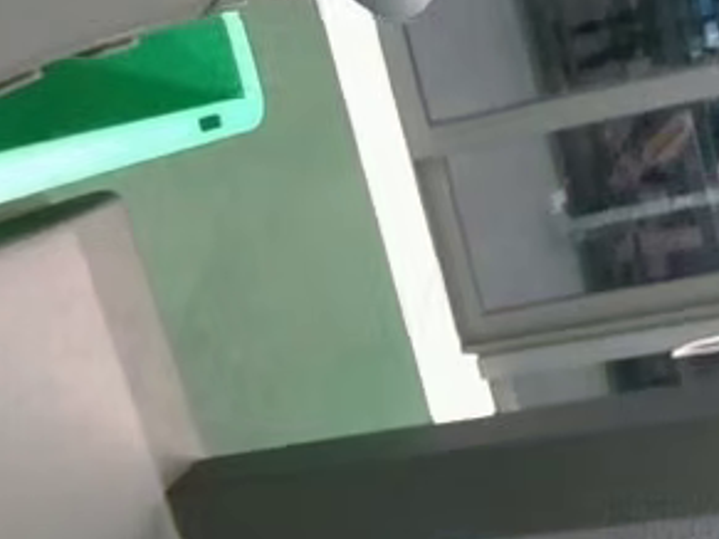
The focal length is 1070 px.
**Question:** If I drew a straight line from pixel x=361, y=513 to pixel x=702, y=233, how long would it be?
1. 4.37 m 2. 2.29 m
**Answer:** 2

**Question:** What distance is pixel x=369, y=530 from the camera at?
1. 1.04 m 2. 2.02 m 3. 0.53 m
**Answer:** 3

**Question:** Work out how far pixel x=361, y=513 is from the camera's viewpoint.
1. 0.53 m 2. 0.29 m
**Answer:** 1

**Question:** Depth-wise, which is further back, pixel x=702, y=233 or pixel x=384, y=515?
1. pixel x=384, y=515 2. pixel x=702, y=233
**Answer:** 2

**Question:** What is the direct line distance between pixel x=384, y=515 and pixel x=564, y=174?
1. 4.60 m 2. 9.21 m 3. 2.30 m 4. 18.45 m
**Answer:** 3

